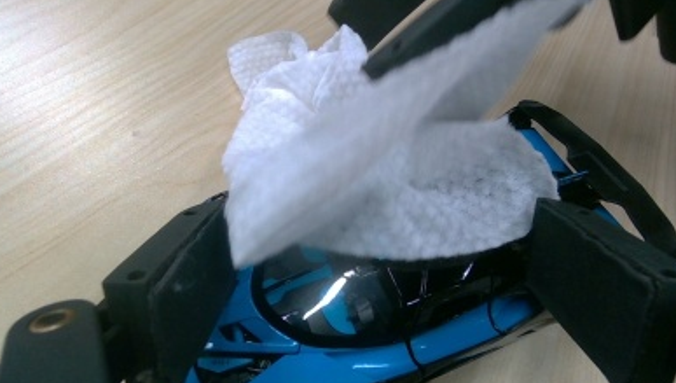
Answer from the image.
Farther one, point (222, 74) or point (641, 266)? Point (222, 74).
What's the z-distance of point (313, 268) from the camera? Looks like 0.095 m.
What depth would a depth sensor at the camera report for point (498, 336)? It's roughly 0.095 m from the lens.
Between point (259, 175) and point (0, 228), which is nearer the lens? Going with point (259, 175).
Estimate the true distance between point (259, 175) and point (0, 228). 0.101 m or so.
Find the distance between point (229, 376) and the camera. Close to 0.087 m.
dist point (229, 376) to point (222, 74)? roughly 0.142 m
